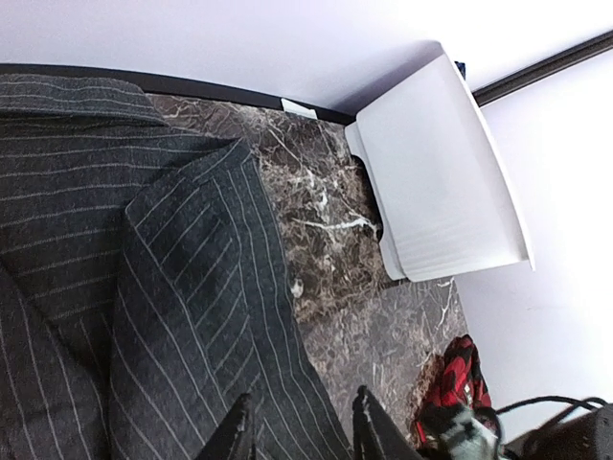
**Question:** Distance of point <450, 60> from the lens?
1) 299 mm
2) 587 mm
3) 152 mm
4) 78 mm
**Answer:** 1

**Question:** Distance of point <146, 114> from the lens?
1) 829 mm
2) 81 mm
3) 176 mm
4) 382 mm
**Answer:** 3

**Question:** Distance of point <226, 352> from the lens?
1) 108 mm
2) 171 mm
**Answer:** 2

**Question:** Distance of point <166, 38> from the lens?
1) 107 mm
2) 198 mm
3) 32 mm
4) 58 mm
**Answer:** 2

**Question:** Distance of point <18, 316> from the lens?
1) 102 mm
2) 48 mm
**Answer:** 1

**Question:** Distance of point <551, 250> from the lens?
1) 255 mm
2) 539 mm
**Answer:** 2

